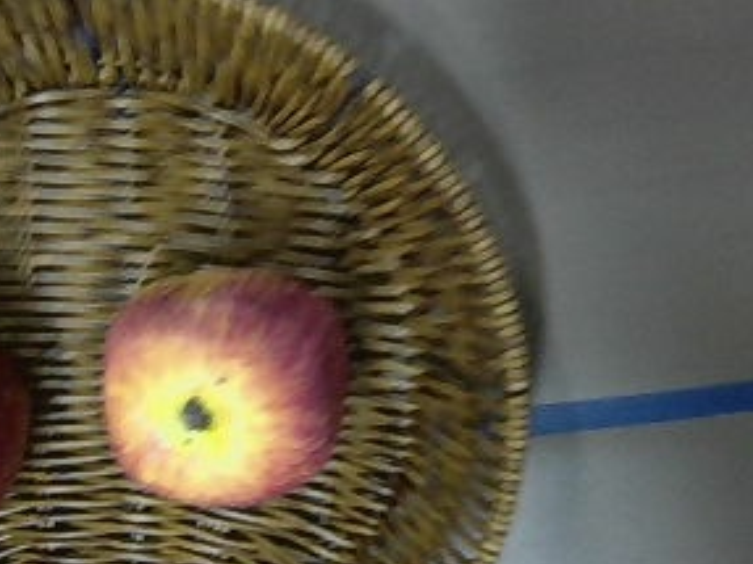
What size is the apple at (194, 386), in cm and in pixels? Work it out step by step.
True size ≈ 6.4 cm
Endpoints: (106, 386), (345, 386)
Apparent size = 345 − 106 = 239 px
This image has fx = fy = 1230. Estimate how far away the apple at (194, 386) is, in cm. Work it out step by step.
Depth = focal length × true size / apparent size = 1230 × 6.4 / 239 = 32.9 cm
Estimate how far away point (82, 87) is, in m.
0.375
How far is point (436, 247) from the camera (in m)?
0.356
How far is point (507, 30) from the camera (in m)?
0.365
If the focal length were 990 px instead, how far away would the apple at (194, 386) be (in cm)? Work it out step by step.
Depth = focal length × true size / apparent size = 990 × 6.4 / 239 = 26.5 cm
